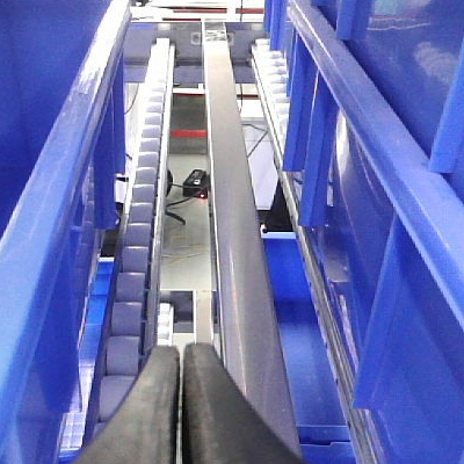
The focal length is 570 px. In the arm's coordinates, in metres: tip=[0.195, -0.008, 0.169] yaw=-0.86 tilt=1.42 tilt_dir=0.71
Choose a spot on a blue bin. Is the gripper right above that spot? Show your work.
Blue bin: at (418, 143)
Going straight down, the gripper lands at: (174, 457)
Offset right in the picture ≈ 0.117 m
Offset up in the picture ≈ 0.178 m
Picture right, in the arm's axes = (cos(yaw), sin(yaw)) = (cos(-0.86), sin(-0.86)) = (0.652, -0.758)
Picture up, in the arm's axes = (-sin(yaw), cos(yaw)) = (0.758, 0.652)
Move = offset right × picture right + offset up × picture up = 0.117 × (0.652, -0.758) + 0.178 × (0.758, 0.652) = (0.211, 0.027) m
Goal = tip + move = (0.195, -0.008) + (0.211, 0.027) = (0.406, 0.019) m
Length of the move = √(0.211² + 0.027²) = 0.213 m
Lined up (within 0.02 m)? 0.213 ≥ 0.02, so no
